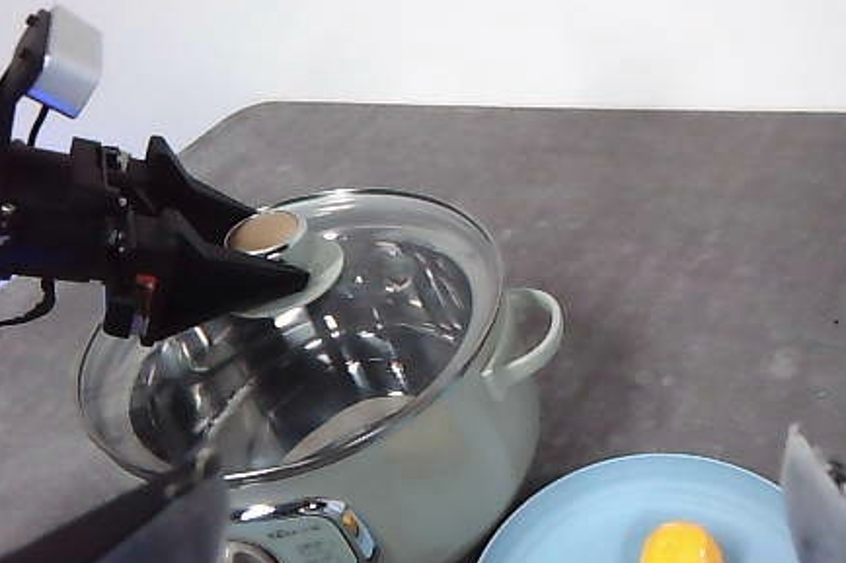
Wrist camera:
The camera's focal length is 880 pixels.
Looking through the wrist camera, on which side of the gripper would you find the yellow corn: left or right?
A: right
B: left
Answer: A
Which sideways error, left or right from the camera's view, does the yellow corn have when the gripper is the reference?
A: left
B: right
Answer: B
